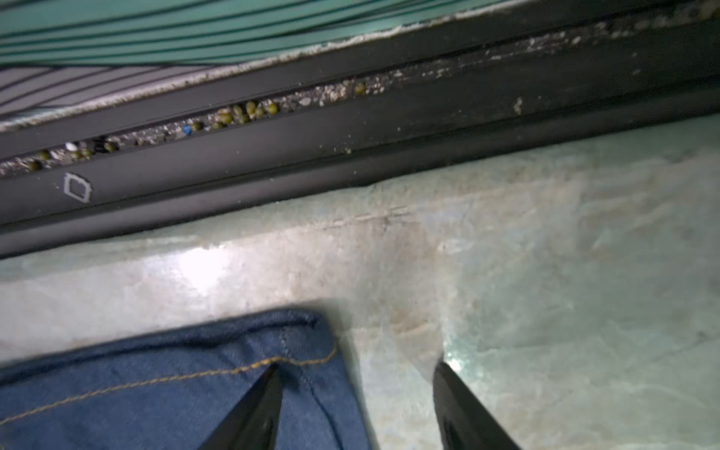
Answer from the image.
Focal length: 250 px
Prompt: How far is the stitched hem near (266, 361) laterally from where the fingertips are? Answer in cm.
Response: Left by 3.1 cm

